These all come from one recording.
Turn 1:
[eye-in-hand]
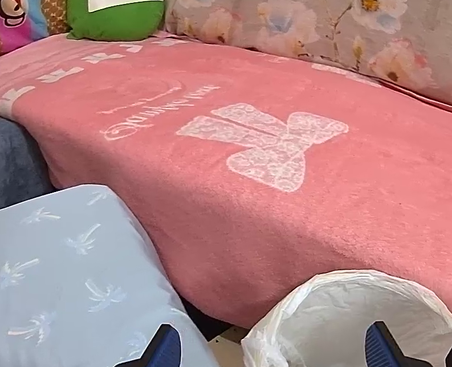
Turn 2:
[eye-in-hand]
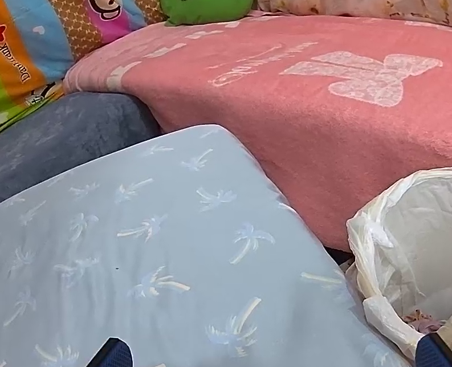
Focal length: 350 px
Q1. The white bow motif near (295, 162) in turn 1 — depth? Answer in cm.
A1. around 49.8 centimeters

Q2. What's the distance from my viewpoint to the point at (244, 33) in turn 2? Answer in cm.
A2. around 90.8 centimeters

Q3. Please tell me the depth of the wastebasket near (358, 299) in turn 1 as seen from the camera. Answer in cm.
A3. around 37.1 centimeters

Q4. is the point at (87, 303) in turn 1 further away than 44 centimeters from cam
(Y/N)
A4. N

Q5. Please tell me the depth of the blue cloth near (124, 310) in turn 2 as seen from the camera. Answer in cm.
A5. around 28.2 centimeters

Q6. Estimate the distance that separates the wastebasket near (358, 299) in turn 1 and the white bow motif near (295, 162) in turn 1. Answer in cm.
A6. around 21.4 centimeters

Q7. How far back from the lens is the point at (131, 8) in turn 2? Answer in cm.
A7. around 112.6 centimeters

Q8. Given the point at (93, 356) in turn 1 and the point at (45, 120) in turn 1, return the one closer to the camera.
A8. the point at (93, 356) in turn 1

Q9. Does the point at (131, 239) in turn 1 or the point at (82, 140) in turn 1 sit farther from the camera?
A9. the point at (82, 140) in turn 1

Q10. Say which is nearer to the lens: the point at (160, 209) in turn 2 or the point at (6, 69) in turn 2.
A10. the point at (160, 209) in turn 2

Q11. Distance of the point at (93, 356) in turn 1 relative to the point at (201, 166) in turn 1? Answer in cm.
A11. around 27.3 centimeters

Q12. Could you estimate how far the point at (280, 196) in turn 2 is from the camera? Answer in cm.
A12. around 37.7 centimeters

